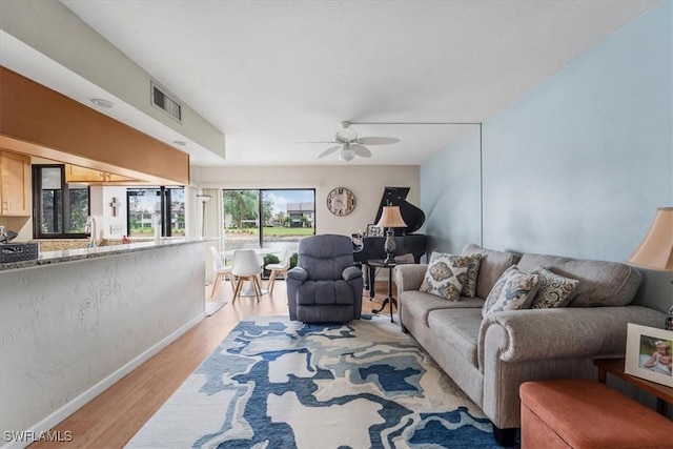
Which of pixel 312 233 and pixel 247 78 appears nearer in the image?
pixel 247 78

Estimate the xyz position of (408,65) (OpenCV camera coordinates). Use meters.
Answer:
(0.56, -1.24, 2.46)

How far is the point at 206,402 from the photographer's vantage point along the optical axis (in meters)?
2.11

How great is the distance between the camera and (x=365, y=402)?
208cm

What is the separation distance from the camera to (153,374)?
253 cm

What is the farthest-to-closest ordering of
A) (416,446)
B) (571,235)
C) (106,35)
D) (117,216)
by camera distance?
(117,216) > (571,235) > (106,35) > (416,446)

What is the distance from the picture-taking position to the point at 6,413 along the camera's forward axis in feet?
5.35

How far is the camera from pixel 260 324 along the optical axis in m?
3.71

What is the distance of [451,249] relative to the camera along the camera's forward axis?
4.91 meters

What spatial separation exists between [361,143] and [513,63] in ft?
5.45

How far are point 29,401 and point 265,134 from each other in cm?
336

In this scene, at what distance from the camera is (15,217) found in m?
3.70

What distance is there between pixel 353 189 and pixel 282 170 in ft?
4.93

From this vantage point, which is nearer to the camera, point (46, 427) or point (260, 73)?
point (46, 427)

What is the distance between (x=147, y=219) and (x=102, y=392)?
13.0 ft

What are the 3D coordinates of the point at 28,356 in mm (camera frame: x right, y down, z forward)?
(-1728, 744, 1769)

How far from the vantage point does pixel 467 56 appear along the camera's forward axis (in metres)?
2.32

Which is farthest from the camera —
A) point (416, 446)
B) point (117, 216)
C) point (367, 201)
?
point (367, 201)

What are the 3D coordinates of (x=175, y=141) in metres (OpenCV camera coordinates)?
(-1.76, -0.91, 3.44)

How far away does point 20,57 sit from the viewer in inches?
64.9

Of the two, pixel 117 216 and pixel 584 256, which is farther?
pixel 117 216

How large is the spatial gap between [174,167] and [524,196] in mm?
3839

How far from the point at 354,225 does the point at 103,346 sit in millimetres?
4713
